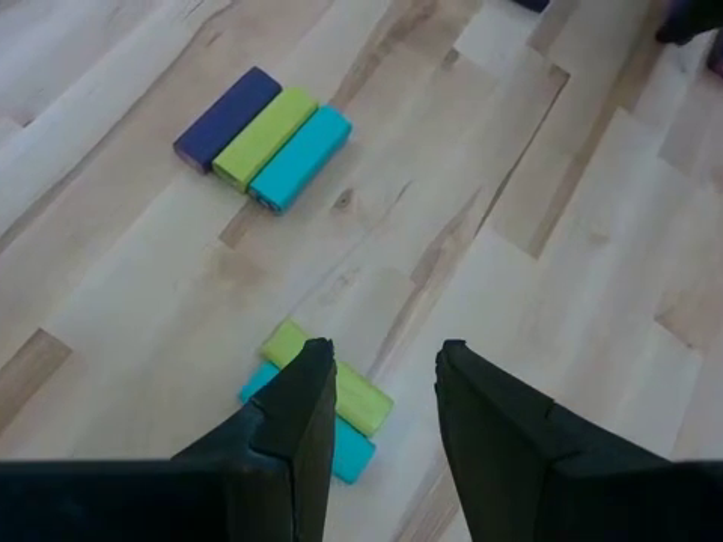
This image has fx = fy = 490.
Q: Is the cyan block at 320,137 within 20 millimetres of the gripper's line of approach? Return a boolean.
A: False
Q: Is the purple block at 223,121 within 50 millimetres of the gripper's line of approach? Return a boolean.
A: False
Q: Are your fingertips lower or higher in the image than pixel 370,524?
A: Higher
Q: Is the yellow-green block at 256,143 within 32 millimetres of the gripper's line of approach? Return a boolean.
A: False
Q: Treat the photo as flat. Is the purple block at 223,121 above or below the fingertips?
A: Above
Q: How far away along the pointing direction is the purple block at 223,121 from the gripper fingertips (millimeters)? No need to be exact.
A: Around 215 millimetres
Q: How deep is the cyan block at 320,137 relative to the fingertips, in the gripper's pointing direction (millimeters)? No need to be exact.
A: Around 219 millimetres
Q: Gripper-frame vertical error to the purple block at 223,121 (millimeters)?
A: Up 43 millimetres
